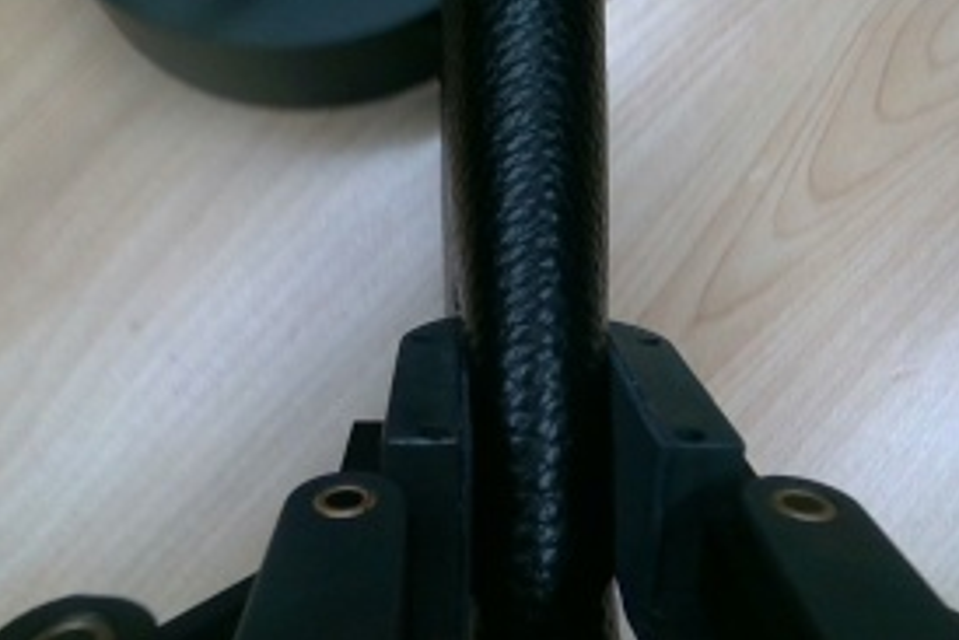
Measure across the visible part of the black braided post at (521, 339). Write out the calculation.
Actual size ~ 1.7 cm
Edges: (469, 341), (602, 337)
Size in pixels = sqrt((602 - 469)**2 + (341 - 337)**2) = 133 px
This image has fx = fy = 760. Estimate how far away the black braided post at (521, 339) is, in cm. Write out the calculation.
Distance from the camera = focal length * actual size / size in pixels = 760 * 1.7 / 133 = 9.7 cm
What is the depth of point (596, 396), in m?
0.10
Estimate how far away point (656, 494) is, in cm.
7.8
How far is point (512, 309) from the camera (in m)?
0.10
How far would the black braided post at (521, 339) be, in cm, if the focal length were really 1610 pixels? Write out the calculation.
Distance from the camera = focal length * actual size / size in pixels = 1610 * 1.7 / 133 = 20.6 cm
